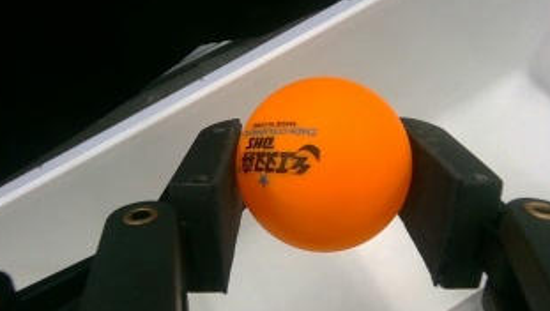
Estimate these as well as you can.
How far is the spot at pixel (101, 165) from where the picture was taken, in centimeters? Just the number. 13.0
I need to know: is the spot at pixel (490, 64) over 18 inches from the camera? no
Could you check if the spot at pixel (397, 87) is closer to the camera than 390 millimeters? yes
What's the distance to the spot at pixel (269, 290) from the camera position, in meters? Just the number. 0.189
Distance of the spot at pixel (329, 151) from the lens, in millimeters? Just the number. 80
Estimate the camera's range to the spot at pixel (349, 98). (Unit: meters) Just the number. 0.087
